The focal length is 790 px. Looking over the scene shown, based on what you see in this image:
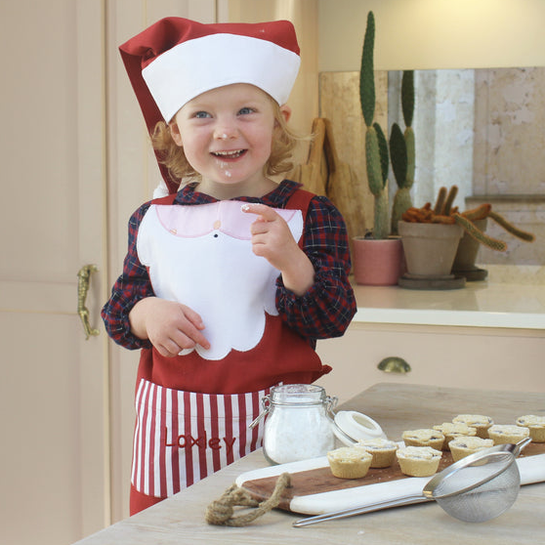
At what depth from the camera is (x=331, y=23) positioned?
250cm

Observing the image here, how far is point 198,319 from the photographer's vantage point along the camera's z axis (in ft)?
3.30

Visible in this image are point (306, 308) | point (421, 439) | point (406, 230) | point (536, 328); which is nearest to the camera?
point (421, 439)

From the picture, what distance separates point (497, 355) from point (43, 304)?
1.11 metres

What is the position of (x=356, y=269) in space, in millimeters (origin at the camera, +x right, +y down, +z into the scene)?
(245, -10, 2330)

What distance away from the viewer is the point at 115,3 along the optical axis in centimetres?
192

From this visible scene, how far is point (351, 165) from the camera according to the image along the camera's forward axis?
2.49 m

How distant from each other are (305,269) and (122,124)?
1.09 meters

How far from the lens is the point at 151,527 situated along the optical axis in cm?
63

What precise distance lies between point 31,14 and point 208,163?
1176mm

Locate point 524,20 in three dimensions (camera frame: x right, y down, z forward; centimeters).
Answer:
(75, -75, 237)

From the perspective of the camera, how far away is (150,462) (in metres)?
1.03

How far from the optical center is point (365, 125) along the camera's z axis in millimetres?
2458

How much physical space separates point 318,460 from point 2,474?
154 cm

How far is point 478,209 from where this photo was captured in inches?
90.8

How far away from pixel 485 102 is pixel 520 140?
0.15 meters

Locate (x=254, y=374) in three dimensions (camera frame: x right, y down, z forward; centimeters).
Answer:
(-2, 13, 101)

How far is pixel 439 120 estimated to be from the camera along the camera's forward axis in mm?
2434

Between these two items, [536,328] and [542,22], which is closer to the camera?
[536,328]

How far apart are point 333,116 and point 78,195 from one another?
2.97ft

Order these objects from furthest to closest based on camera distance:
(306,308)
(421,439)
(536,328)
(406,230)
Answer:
(406,230) > (536,328) > (306,308) > (421,439)

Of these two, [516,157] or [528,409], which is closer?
[528,409]

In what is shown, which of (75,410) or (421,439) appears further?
(75,410)
